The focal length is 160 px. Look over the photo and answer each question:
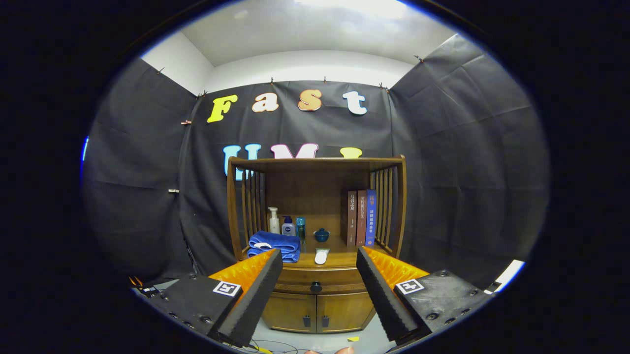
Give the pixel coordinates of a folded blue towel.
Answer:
(274, 245)

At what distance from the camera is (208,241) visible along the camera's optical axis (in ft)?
3.311

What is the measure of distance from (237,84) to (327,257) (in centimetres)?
174.9

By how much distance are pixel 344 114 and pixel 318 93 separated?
0.990 feet

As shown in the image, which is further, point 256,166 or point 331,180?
point 331,180

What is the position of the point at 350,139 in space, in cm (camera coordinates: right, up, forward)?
(22.7, 35.9, 108.7)

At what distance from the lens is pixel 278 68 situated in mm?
1176

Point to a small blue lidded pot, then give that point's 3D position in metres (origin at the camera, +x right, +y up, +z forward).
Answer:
[322, 235], at (0.017, -0.256, 0.664)

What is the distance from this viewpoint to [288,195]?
0.779m

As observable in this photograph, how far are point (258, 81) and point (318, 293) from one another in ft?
5.783

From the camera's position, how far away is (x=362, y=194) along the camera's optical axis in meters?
0.617

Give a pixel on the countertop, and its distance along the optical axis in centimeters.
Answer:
[339, 260], 48.3 centimeters

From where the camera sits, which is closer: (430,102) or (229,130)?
(430,102)

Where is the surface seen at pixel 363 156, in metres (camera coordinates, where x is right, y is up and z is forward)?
(0.313, 0.216, 1.082)

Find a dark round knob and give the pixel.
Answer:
(315, 286)

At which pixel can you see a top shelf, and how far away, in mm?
(315, 162), 464 mm

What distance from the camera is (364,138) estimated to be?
1.091 meters

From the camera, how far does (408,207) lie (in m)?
0.998

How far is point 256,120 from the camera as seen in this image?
3.539 ft

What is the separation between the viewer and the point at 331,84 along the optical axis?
1.127 meters

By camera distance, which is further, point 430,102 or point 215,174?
point 215,174

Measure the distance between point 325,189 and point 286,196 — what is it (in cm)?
19.6
